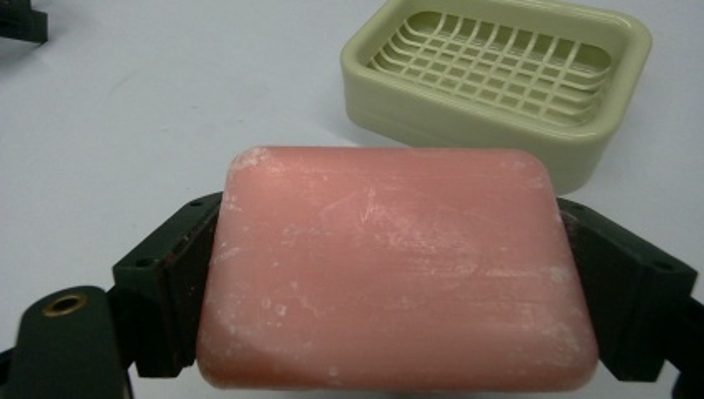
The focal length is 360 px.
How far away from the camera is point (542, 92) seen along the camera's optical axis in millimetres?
163

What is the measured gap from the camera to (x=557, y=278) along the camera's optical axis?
6.7 centimetres

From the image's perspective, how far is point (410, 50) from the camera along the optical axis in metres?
0.196

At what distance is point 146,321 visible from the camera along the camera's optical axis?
0.065 meters

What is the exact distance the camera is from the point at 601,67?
0.166 metres

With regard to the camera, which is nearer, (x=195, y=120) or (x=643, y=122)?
(x=643, y=122)

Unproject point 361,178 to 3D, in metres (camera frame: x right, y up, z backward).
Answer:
(0.002, 0.004, -0.078)

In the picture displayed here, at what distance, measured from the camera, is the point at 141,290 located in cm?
6.3

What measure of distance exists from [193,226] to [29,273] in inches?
6.15

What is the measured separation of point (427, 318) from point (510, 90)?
5.64 inches

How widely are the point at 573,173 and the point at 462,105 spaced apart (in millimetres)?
51

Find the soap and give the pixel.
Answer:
[396,268]

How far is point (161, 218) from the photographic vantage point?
0.581 feet

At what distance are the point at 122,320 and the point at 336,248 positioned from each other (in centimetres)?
4.0

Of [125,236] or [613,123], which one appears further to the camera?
[125,236]

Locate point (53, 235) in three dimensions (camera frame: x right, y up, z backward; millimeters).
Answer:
(-151, -18, -182)

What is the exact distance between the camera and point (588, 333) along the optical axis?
0.064 meters

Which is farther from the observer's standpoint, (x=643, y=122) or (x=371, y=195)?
(x=643, y=122)
